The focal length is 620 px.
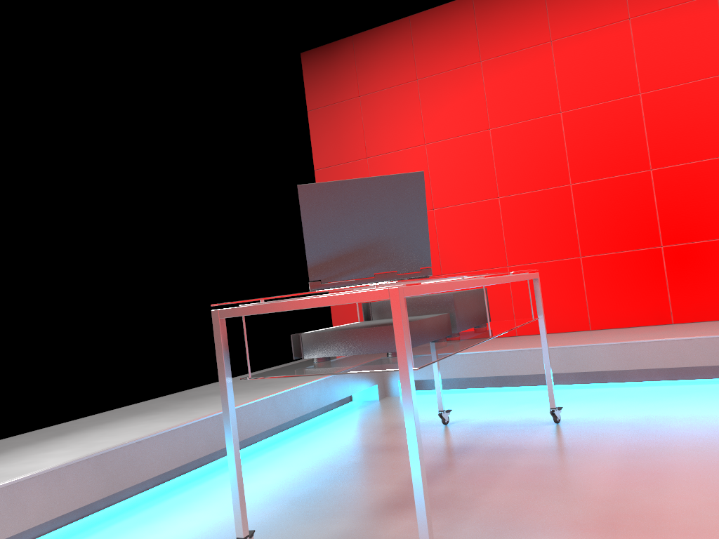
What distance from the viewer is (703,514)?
1.60 meters

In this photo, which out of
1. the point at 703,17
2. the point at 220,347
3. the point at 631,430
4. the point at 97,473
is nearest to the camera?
the point at 220,347

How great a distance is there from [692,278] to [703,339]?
85cm

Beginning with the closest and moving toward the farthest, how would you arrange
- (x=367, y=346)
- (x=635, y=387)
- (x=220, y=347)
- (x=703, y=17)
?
(x=220, y=347) → (x=367, y=346) → (x=635, y=387) → (x=703, y=17)

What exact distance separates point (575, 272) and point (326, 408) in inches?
75.6

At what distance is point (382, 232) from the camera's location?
5.51 ft

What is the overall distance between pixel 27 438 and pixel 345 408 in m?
1.79

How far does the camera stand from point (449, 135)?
463cm

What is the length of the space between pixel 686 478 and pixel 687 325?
7.08 ft

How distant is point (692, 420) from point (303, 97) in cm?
380

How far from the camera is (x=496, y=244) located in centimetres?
448

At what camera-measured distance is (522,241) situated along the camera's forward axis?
4395 mm

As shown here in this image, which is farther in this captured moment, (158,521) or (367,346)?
(158,521)

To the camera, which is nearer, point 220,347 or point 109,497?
point 220,347

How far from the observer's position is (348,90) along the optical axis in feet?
16.5

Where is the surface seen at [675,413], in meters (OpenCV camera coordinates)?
(1.36, 0.62, 2.68)

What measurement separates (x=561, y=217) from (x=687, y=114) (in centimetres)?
98

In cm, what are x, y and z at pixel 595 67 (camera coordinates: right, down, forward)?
(157, -135, 416)

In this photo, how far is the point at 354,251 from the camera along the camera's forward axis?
168 cm

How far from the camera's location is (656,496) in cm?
177

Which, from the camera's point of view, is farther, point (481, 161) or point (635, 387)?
point (481, 161)

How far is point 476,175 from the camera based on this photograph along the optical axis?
4.54m

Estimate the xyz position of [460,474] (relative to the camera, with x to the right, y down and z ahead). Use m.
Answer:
(0.36, 0.72, 2.20)
